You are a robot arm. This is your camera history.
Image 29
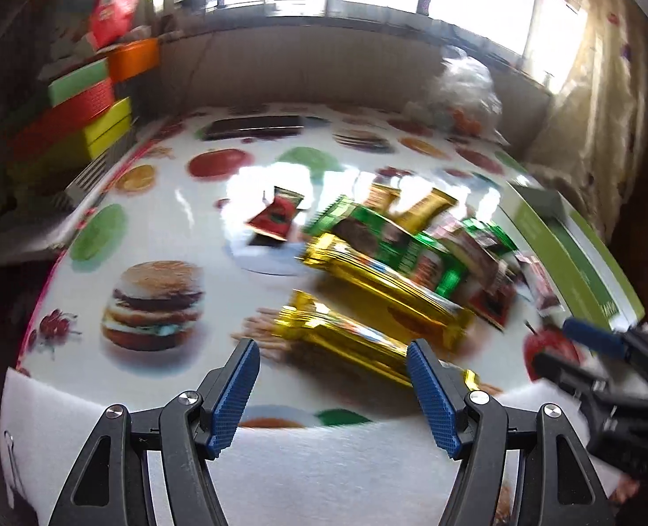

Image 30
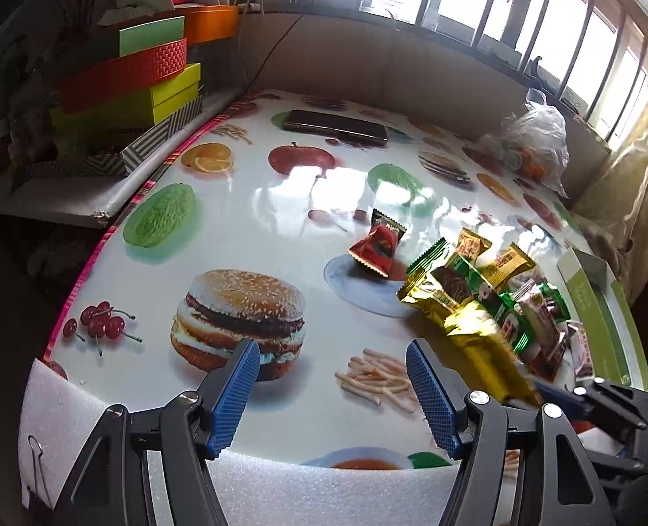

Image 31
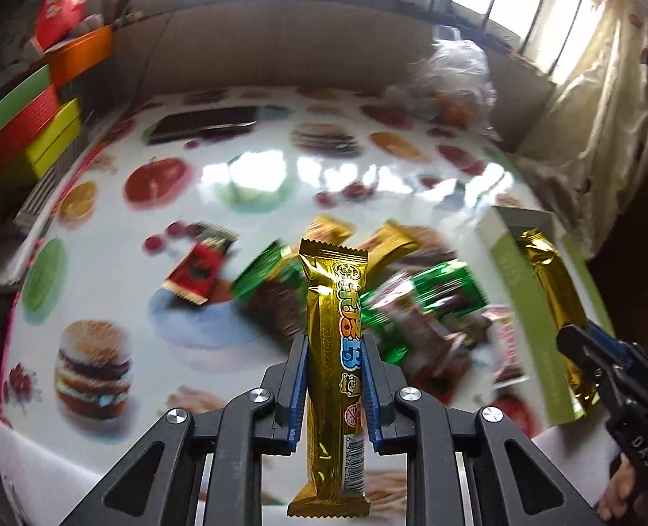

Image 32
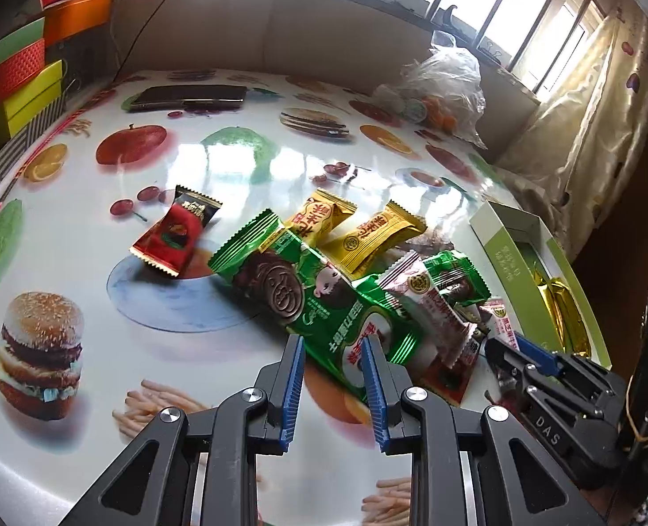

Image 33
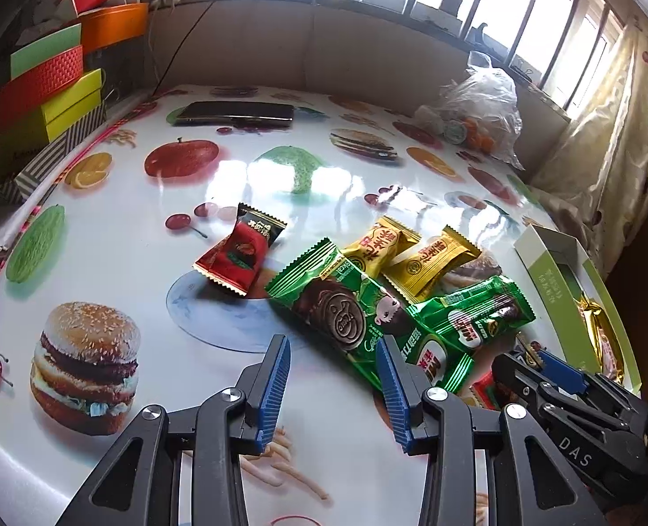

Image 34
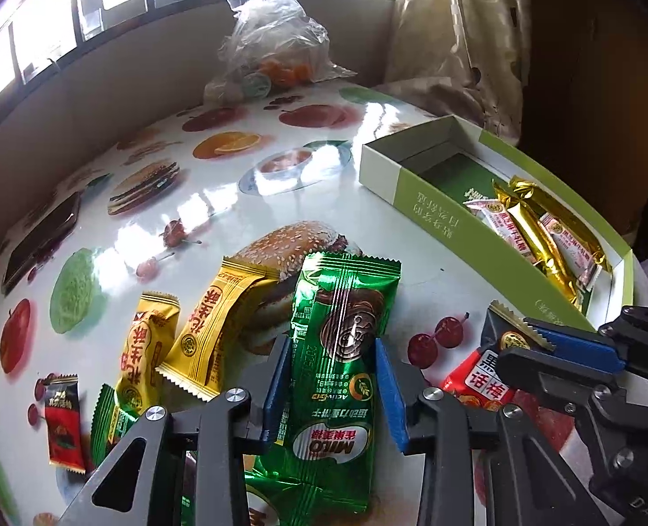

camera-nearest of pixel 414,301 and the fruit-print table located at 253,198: pixel 414,301
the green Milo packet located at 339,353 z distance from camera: 11 centimeters
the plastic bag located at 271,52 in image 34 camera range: 32 centimeters
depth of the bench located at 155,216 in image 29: 24 centimeters
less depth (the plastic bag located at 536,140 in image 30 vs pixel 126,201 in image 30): pixel 126,201 in image 30
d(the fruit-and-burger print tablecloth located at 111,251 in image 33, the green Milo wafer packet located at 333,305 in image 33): 16 centimeters
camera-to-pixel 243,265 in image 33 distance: 16 centimeters
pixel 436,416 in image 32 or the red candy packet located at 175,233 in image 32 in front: pixel 436,416 in image 32
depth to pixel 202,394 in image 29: 7 centimeters
